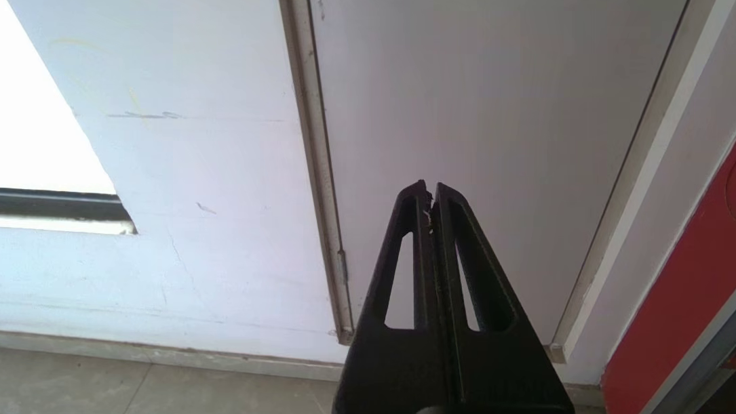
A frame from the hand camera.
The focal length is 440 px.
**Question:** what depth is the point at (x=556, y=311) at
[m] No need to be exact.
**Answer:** It's roughly 0.98 m from the lens.

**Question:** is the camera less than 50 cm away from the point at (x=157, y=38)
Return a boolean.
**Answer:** false

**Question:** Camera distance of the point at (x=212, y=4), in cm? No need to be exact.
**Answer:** 63 cm from the camera.

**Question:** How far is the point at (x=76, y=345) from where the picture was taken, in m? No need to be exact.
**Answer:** Depth: 1.33 m.

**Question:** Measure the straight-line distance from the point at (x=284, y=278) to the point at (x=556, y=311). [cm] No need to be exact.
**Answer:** Somewhere around 62 cm.

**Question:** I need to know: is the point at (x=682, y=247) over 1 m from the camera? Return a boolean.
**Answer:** false

